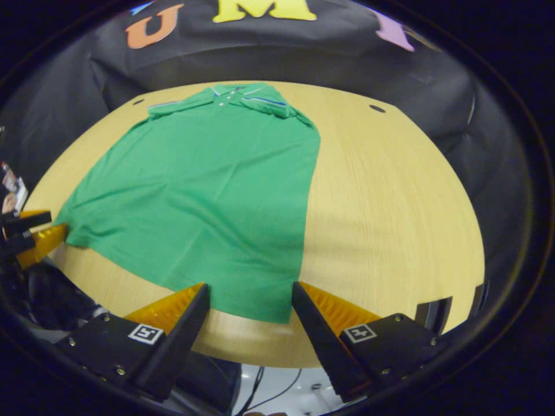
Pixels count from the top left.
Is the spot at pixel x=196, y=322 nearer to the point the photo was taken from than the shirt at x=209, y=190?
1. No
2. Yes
2

